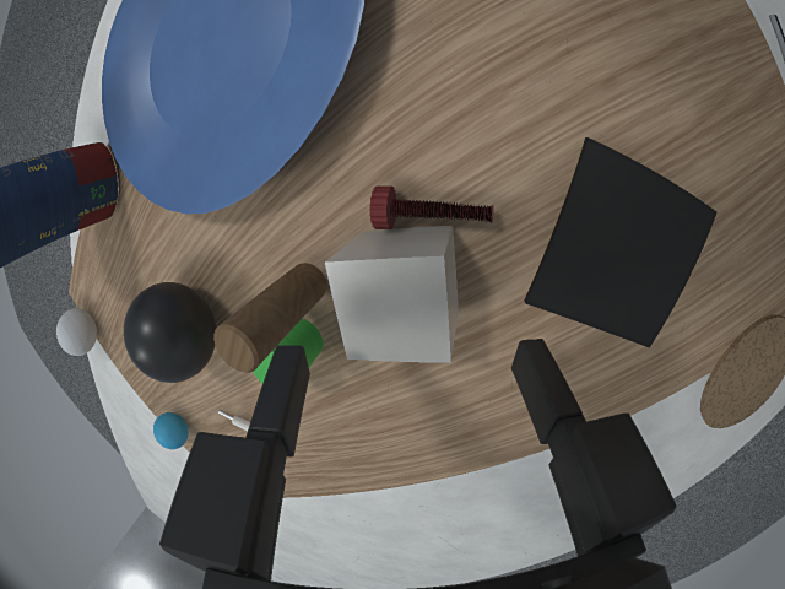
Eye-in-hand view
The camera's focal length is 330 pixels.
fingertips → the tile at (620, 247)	11 cm
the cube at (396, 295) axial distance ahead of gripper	2 cm
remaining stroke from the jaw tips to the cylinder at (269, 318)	2 cm
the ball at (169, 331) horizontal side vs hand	Left
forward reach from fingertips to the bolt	5 cm
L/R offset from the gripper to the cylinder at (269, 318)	Left by 6 cm
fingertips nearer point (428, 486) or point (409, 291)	Point (409, 291)
